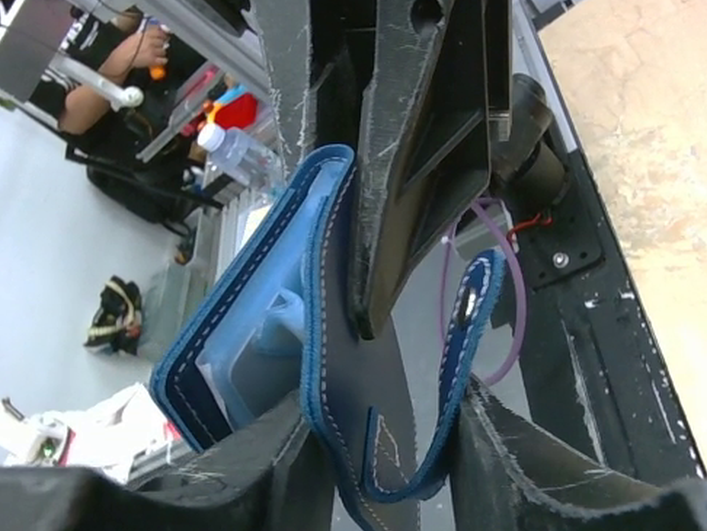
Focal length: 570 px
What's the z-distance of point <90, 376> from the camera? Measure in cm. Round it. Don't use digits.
Two hundred forty-seven centimetres
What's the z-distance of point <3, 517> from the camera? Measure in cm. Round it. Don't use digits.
Three centimetres
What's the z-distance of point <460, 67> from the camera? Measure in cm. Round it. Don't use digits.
Seventeen centimetres
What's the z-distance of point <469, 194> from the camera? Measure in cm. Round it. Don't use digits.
Eighteen centimetres
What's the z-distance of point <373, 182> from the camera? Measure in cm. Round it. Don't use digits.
Fourteen centimetres
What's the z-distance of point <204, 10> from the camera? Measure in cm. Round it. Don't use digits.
Sixty-four centimetres
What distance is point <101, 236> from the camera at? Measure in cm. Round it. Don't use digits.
Two hundred seventy-eight centimetres
